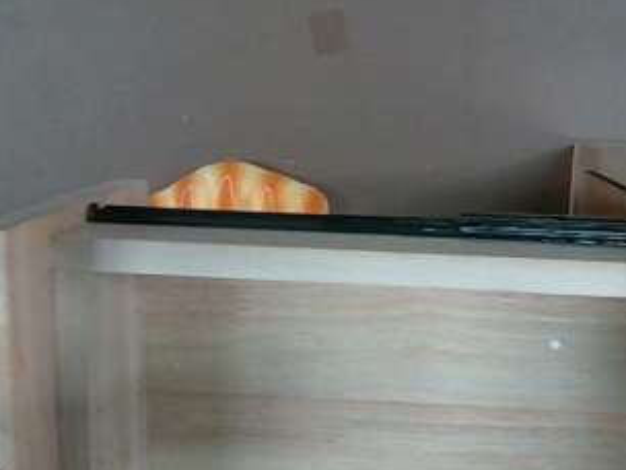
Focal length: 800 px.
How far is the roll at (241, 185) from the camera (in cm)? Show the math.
Actual size ≈ 10.2 cm
Edge pixels: (172, 183), (320, 189)
Size in the image = √((320 − 172)² + (189 − 183)²) = 148 px
Depth = focal length × actual size / size in the image = 800 × 10.2 / 148 = 55.1 cm
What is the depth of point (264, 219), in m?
0.329
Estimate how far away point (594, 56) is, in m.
0.546
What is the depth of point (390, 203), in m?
0.573
